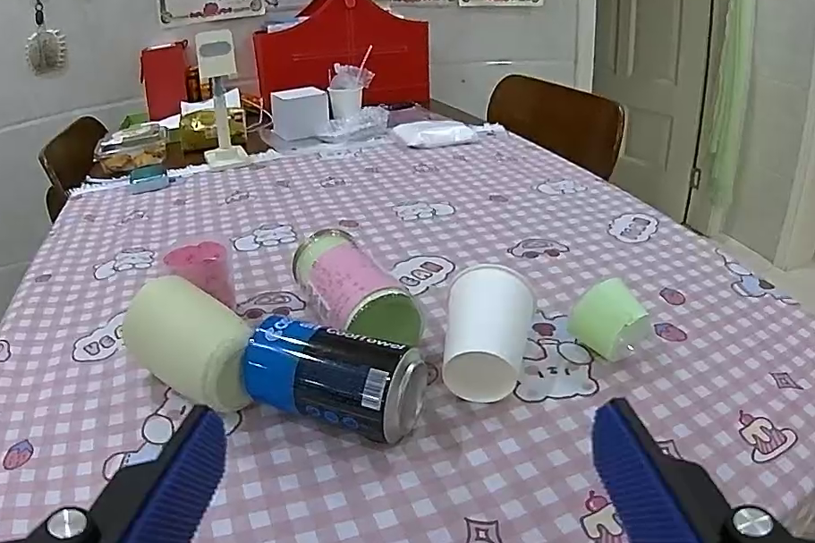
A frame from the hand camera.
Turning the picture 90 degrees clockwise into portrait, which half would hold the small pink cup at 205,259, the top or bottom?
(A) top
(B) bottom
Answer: A
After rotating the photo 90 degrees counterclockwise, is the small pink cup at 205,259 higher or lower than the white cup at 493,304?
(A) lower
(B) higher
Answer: A
